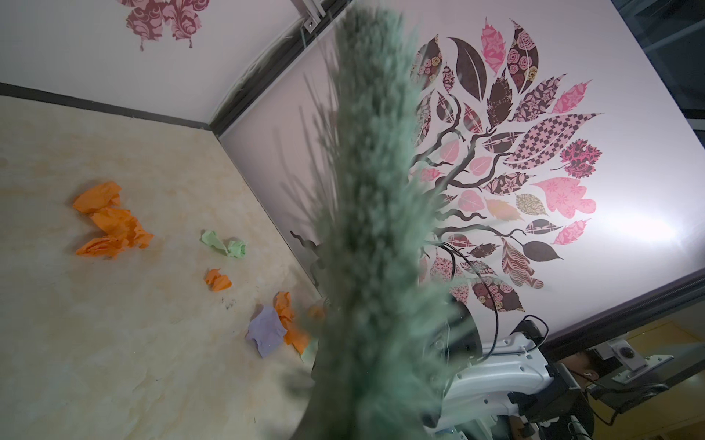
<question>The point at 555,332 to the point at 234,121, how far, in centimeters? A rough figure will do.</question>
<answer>108</answer>
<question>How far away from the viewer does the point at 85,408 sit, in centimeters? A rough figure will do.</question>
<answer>26</answer>
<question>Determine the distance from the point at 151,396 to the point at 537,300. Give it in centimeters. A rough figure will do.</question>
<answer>82</answer>
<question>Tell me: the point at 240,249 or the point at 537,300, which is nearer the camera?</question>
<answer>point at 240,249</answer>
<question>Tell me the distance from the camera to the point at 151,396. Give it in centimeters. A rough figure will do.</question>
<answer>30</answer>
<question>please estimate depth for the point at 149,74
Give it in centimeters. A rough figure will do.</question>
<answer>52</answer>
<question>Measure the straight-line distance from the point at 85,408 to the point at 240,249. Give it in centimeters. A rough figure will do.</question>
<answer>31</answer>
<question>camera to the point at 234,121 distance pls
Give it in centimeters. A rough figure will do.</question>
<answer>76</answer>
